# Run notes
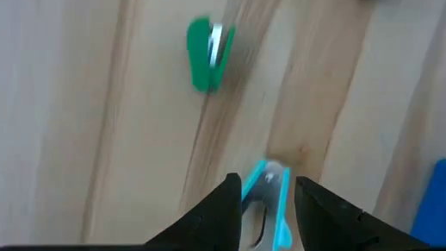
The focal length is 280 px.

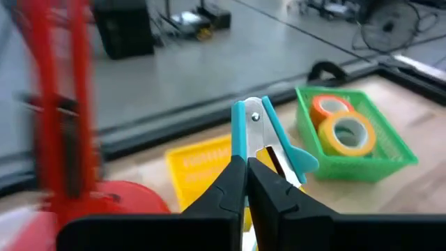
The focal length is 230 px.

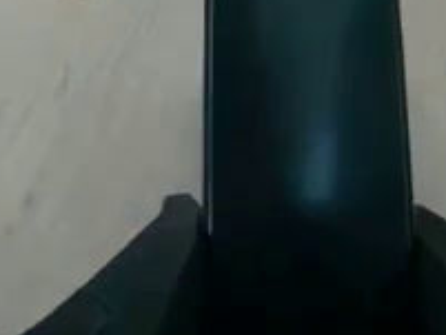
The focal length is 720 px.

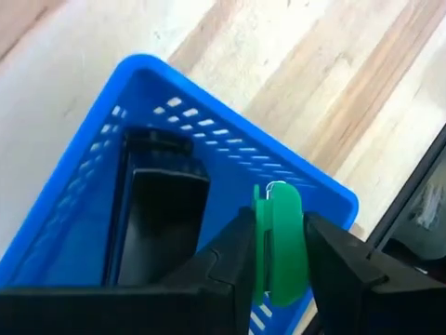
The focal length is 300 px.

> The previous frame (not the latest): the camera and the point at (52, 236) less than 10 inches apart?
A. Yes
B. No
A.
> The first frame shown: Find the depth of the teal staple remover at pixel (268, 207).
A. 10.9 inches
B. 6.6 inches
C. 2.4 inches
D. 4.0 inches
B.
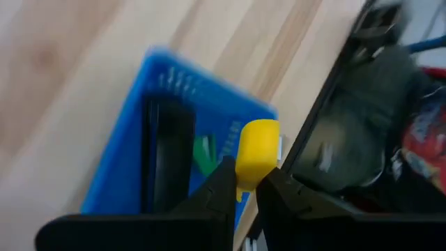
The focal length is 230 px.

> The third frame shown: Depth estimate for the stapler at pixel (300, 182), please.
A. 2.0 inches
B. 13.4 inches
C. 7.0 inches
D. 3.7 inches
D.
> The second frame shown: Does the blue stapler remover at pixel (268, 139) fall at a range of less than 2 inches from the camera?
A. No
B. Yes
A.
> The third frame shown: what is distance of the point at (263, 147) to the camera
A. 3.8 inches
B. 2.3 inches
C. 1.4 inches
A.
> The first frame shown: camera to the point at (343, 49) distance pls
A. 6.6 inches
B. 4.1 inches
A.
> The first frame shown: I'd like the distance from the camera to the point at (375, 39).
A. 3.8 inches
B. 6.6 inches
B.
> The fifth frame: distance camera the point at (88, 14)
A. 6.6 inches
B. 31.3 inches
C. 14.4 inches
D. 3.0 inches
A.
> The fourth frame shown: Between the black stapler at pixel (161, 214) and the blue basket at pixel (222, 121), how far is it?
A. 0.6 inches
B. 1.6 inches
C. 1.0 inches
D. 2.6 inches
B.
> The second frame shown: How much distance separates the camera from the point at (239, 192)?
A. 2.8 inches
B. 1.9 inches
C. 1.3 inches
A.
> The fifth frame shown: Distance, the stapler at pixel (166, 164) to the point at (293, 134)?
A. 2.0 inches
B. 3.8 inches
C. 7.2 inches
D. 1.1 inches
C.
